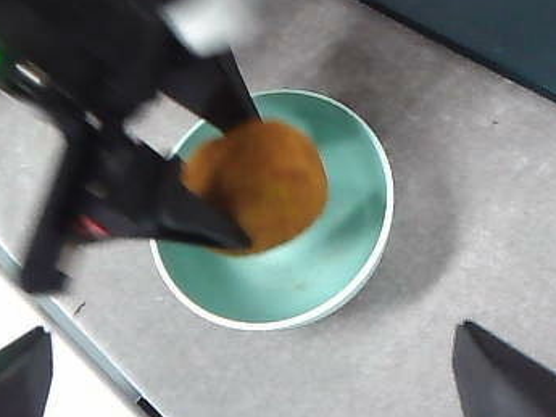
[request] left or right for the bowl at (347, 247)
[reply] Right!
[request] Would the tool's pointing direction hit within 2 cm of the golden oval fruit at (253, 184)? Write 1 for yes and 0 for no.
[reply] 0
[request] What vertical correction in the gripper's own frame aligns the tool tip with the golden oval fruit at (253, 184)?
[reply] Move 0.037 m down.
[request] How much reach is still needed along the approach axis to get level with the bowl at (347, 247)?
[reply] 0.223 m ahead.
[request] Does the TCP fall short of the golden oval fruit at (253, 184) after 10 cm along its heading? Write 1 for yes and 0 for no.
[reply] 1
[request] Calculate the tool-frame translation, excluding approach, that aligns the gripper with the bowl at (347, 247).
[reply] Move 0.047 m right and 0.095 m down.
